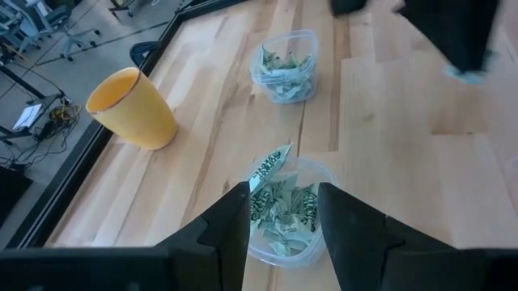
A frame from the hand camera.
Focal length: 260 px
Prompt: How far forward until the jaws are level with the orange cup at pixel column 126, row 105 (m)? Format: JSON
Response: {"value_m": 0.225}

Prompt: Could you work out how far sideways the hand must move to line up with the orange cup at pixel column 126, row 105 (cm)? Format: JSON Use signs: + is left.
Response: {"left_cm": 17.8}

